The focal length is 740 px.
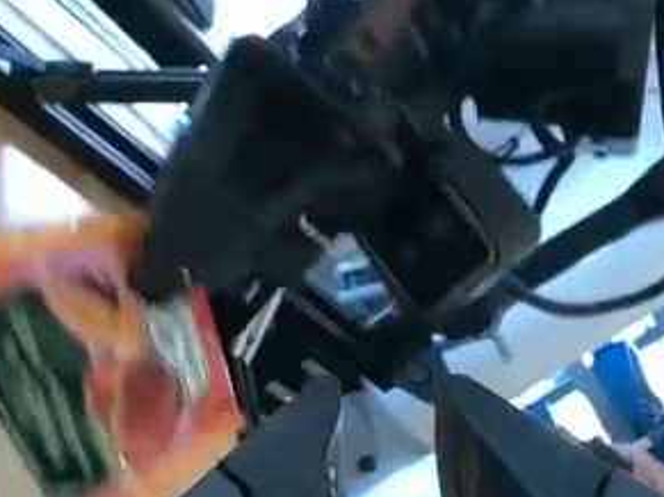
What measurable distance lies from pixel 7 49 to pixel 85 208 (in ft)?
0.39

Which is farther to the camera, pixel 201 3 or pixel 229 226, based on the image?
pixel 201 3

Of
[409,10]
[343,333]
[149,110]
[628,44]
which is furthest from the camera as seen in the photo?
[343,333]

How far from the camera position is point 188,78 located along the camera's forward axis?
530mm

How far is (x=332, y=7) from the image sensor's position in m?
0.21

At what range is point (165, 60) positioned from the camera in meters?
0.74

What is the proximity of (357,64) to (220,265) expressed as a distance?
0.07 metres

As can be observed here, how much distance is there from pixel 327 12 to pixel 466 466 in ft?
0.53

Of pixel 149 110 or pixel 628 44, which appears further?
pixel 149 110

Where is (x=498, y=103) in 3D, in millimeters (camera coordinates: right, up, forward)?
(63, 55, 286)

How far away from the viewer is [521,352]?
3.19 meters

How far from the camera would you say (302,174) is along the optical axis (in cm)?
21.6

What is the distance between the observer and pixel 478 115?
0.29 meters

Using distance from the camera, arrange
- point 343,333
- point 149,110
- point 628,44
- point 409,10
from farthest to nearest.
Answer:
1. point 343,333
2. point 149,110
3. point 628,44
4. point 409,10

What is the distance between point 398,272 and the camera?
260 mm

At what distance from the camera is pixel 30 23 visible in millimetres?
567

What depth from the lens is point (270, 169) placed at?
0.21 m

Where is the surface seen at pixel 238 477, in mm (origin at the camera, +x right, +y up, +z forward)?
(-9, -22, 69)

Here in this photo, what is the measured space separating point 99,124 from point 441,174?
390mm

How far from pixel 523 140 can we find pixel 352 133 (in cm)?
11.5

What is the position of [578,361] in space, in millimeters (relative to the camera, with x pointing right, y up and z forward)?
(1112, -514, 3366)

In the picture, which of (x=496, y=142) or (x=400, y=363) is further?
(x=400, y=363)

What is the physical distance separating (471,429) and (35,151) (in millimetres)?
482
